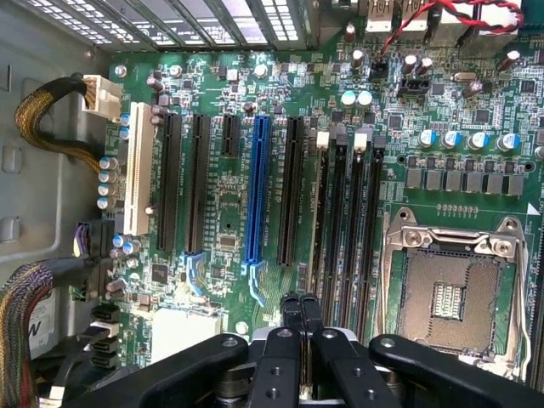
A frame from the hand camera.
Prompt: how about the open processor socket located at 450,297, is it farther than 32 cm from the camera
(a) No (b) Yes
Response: a

